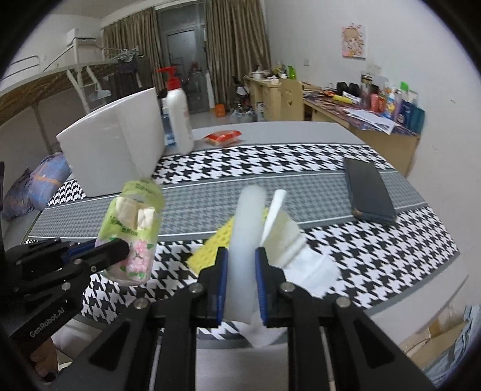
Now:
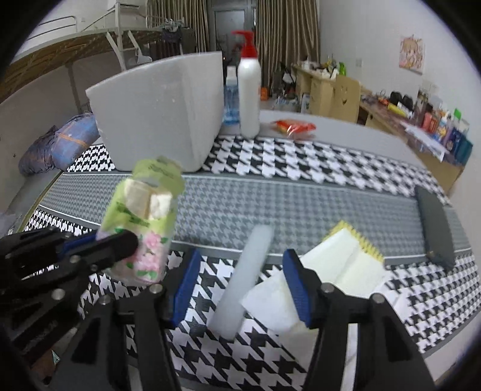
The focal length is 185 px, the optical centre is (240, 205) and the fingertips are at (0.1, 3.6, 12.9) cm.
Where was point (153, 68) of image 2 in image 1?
[99, 114]
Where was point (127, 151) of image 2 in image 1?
[92, 181]
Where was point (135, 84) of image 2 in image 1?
[90, 128]
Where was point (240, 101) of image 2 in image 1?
[172, 126]
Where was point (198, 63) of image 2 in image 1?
[131, 104]
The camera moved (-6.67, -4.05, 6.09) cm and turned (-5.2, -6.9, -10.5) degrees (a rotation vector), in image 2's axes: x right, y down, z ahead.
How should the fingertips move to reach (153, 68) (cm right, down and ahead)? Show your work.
Match in image 1: (99, 114)
Lens distortion: too large to triangulate
Depth by eye ≈ 14.3 cm
Right of the camera ≈ -9.6 cm
Down from the camera ≈ -14.9 cm
Offset = (right, down, depth) - fingertips = (-9.6, -14.9, 14.3) - (0.1, 3.6, 12.9) = (-9.7, -18.5, 1.4) cm
Between the fingers? no
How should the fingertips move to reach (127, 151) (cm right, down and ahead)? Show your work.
Match in image 1: (92, 181)
Lens distortion: too large to triangulate
Depth by eye ≈ 23.7 cm
Right of the camera ≈ -17.5 cm
Down from the camera ≈ -8.3 cm
Offset = (right, down, depth) - fingertips = (-17.5, -8.3, 23.7) - (0.1, 3.6, 12.9) = (-17.6, -11.9, 10.8) cm
Between the fingers? no
